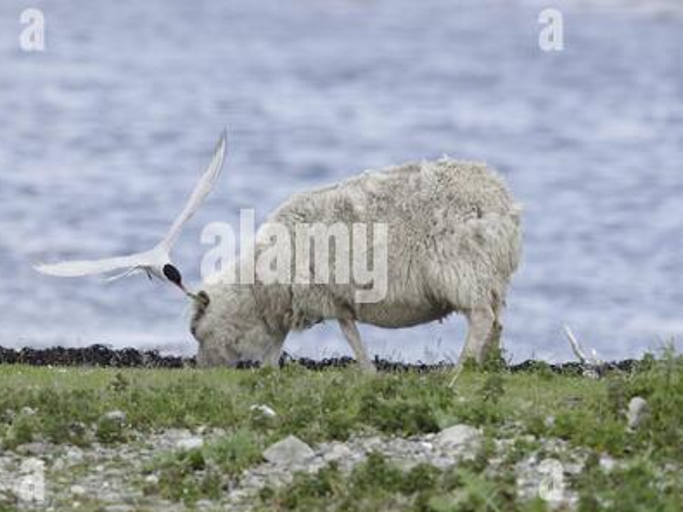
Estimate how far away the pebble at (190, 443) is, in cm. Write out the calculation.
Edges: (175, 445), (204, 441)
Physical size ≈ 18.3 cm
Size in the image = √((204 − 175)² + (445 − 441)²) = 29 px
Focal length ≈ 2180 px
Depth = focal length × physical size / size in the image = 2180 × 18.3 / 29 = 1375.7 cm
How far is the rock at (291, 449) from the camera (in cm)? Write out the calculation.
Edges: (267, 462), (306, 443)
Physical size ≈ 27.0 cm
Size in the image = √((306 − 267)² + (462 − 443)²) = 43 px
Depth = focal length × physical size / size in the image = 2180 × 27.0 / 43 = 1368.8 cm
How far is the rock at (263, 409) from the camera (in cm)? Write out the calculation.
Edges: (251, 405), (277, 414)
Physical size ≈ 18.0 cm
Size in the image = √((277 − 251)² + (414 − 405)²) = 28 px
Depth = focal length × physical size / size in the image = 2180 × 18.0 / 28 = 1401.4 cm
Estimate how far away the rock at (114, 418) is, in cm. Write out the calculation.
Edges: (103, 415), (126, 419)
Physical size ≈ 15.5 cm
Size in the image = √((126 − 103)² + (419 − 415)²) = 23 px
Depth = focal length × physical size / size in the image = 2180 × 15.5 / 23 = 1469.1 cm
